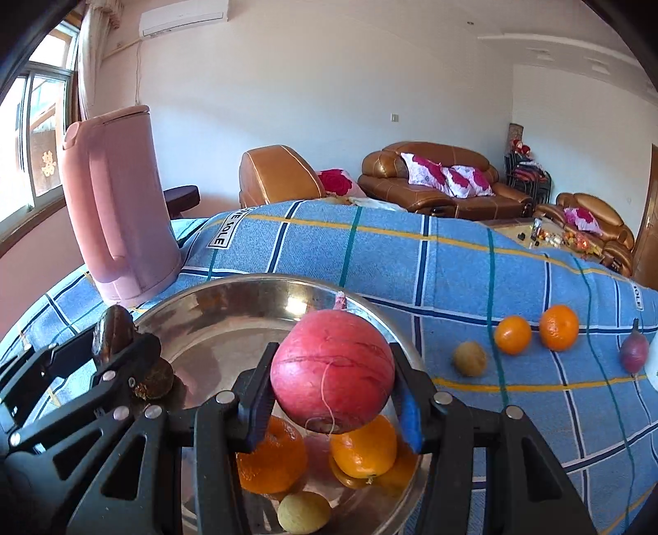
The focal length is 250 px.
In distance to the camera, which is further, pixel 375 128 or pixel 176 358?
pixel 375 128

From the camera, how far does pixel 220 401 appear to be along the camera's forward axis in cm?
6.9

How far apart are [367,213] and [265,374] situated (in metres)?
0.23

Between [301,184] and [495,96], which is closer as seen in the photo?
[301,184]

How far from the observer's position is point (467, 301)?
0.740 ft

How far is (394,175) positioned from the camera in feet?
7.03

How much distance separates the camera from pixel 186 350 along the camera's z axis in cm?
18.7

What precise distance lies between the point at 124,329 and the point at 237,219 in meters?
0.22

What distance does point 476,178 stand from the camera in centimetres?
227.1

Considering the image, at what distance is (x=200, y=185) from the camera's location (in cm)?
193.3

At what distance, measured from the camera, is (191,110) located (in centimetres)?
153.1

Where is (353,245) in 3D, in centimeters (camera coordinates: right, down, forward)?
(2.3, -3.9, 26.1)

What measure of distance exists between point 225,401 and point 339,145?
8.386ft

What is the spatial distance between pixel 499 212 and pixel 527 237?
111.4 cm

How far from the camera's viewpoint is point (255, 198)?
122.7 centimetres

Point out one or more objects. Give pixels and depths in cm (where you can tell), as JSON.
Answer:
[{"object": "pale yellow fruit", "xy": [303, 512]}, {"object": "smooth red pomegranate", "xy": [332, 370], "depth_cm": 7.5}, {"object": "purple fruit", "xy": [633, 350]}, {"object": "steel bowl", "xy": [230, 312], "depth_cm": 21.5}, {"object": "tan fruit", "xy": [470, 358], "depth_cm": 16.5}, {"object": "blue plaid cloth", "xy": [452, 255], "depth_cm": 24.0}]

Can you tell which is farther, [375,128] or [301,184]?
[375,128]

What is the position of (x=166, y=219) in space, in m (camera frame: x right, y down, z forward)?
(-0.211, -0.082, 0.266)
